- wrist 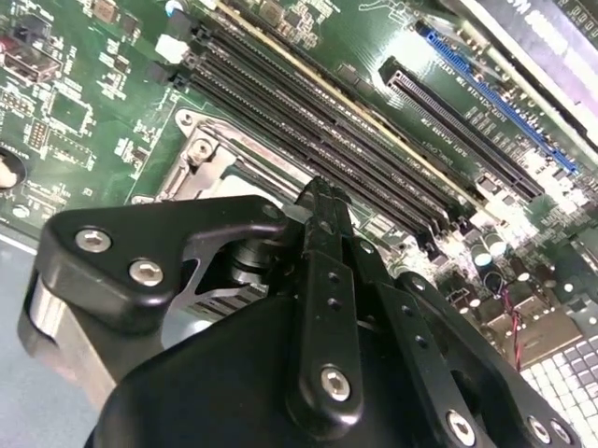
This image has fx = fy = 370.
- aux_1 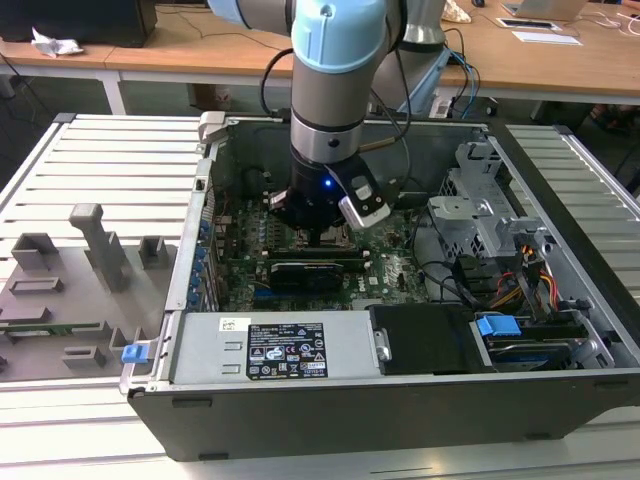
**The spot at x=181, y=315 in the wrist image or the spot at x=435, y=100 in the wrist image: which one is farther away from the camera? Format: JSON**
{"answer": "spot at x=181, y=315 in the wrist image"}

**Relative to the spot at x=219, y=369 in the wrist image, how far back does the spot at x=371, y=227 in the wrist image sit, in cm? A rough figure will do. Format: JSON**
{"answer_cm": 13}

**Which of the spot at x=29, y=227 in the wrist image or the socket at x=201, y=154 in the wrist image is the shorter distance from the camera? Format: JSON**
{"answer": "socket at x=201, y=154 in the wrist image"}

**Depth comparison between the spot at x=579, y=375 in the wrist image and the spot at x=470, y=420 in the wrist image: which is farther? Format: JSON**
{"answer": "spot at x=579, y=375 in the wrist image"}

